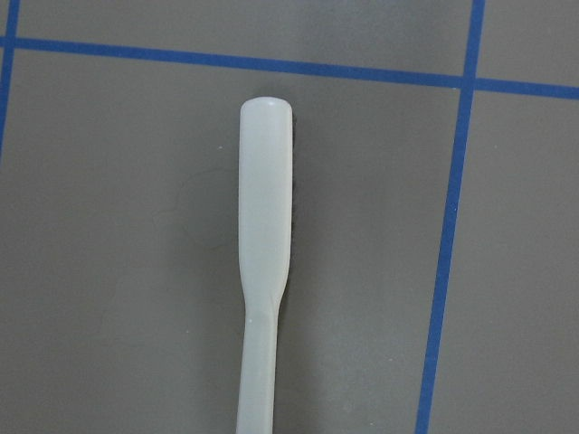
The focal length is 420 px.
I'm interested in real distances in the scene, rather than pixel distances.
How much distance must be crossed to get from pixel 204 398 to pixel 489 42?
379 mm

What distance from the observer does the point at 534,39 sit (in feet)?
1.085

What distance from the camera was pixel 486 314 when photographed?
1.114 ft

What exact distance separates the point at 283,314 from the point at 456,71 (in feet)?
0.802

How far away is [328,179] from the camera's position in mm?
350

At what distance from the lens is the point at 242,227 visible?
303 mm

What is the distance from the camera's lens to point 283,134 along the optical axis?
0.300 metres

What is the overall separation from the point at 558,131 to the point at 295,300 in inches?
9.91

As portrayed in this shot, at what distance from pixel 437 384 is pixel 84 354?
0.306 metres

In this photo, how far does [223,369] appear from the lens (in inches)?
14.23

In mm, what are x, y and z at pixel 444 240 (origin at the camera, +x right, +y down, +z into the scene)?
(126, 21, 342)

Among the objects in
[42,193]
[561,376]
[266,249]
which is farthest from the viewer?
[42,193]

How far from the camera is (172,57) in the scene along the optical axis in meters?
0.359

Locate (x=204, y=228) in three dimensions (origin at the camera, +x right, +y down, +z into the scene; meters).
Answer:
(-0.075, 0.011, 0.361)

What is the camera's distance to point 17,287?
0.378 meters

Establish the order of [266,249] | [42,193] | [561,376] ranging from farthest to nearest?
[42,193], [561,376], [266,249]

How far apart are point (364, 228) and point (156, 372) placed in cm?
22.0

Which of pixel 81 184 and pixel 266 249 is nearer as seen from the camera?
pixel 266 249

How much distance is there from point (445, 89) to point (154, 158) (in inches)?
9.87

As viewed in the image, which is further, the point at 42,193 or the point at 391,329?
the point at 42,193

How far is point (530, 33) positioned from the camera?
33.1 centimetres

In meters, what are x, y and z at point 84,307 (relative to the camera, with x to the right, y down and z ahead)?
(-0.184, 0.082, 0.372)

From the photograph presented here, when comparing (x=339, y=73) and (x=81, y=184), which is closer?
(x=339, y=73)
